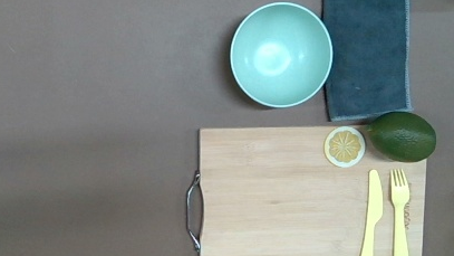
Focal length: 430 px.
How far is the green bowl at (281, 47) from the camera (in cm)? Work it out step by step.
True size: about 13.5 cm
Opposite edges: (281, 2), (281, 106)
Apparent size = 106 - 2 = 104 px
Depth = focal length * true size / apparent size = 430 * 13.5 / 104 = 55.8 cm
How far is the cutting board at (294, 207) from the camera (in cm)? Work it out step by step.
True size: about 32.2 cm
Opposite edges: (203, 210), (422, 205)
Apparent size = sqrt((422 - 203)^2 + (210 - 205)^2) = 219 px
Depth = focal length * true size / apparent size = 430 * 32.2 / 219 = 63.2 cm
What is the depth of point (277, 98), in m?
0.579
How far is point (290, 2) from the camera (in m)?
0.595
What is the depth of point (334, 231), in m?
0.623
